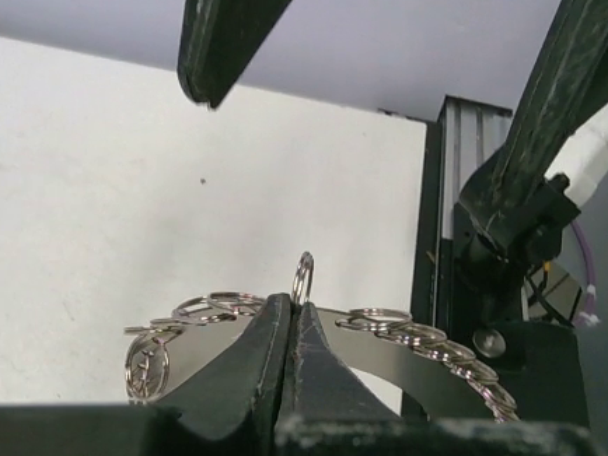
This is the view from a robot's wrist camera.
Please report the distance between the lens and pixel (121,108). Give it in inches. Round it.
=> ~27 inches
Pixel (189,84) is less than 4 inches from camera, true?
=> no
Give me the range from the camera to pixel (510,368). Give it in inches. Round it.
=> ~19 inches
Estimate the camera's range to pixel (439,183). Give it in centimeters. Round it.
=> ~65 centimeters
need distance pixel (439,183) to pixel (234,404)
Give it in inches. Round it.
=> ~24 inches
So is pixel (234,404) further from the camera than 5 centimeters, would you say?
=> yes
